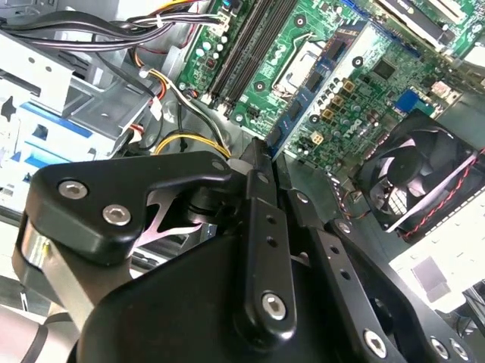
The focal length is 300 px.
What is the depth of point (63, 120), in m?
0.195
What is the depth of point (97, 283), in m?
0.068
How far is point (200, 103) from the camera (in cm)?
34.4
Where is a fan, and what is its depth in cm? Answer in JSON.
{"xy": [413, 172], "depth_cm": 26.1}
